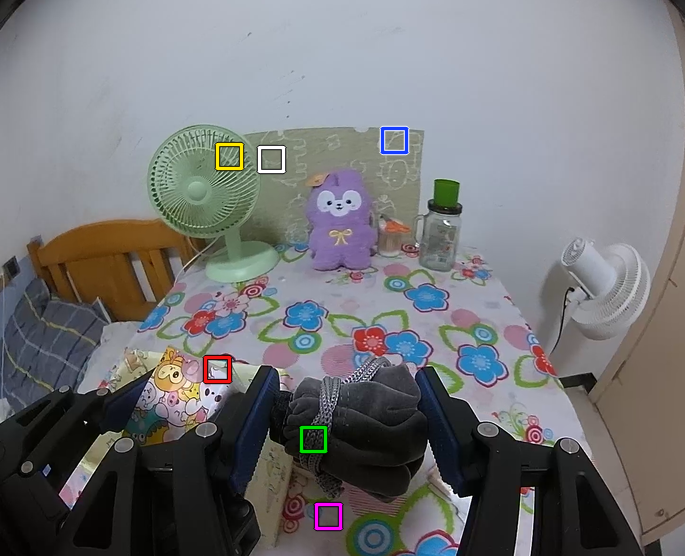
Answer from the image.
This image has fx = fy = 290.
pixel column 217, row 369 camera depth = 5.0 inches
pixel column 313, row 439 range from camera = 3.6 inches
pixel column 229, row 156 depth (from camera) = 17.2 inches
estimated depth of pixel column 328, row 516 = 8.3 inches
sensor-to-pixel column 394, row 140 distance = 24.0 inches
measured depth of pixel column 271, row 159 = 25.2 inches
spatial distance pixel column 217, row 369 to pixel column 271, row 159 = 24.4 inches
